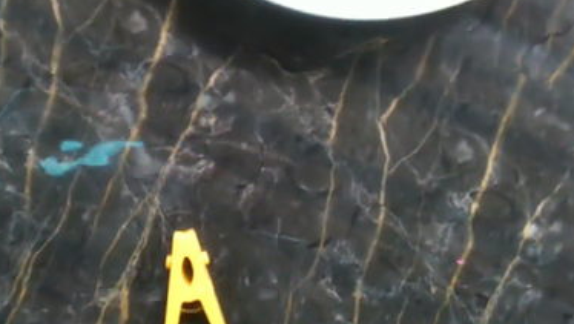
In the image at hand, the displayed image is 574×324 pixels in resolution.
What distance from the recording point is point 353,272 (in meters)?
0.299

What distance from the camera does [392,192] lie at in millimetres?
301

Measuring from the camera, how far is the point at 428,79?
0.302 meters

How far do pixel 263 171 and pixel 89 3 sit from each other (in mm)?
102

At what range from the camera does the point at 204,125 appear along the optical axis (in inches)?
11.50

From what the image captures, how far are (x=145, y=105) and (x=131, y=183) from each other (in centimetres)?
3.4

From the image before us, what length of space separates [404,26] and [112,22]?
12.4 centimetres

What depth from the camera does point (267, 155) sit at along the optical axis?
29.5 centimetres

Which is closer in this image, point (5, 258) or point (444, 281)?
point (5, 258)

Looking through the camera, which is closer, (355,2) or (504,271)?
(355,2)

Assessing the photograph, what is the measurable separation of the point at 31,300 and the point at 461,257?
0.182 metres

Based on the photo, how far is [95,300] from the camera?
0.942ft

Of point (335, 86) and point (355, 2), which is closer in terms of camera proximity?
point (355, 2)

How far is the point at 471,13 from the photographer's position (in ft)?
0.999

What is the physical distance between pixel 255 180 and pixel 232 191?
1.1 centimetres

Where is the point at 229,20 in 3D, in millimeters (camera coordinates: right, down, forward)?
(-24, -60, 293)

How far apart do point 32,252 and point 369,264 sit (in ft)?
0.466

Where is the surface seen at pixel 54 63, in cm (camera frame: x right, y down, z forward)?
(-9.8, -4.1, 28.5)

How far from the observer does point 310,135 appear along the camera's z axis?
0.297m

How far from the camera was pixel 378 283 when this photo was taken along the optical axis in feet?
0.984

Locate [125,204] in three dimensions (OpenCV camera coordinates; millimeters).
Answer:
(-68, 18, 288)
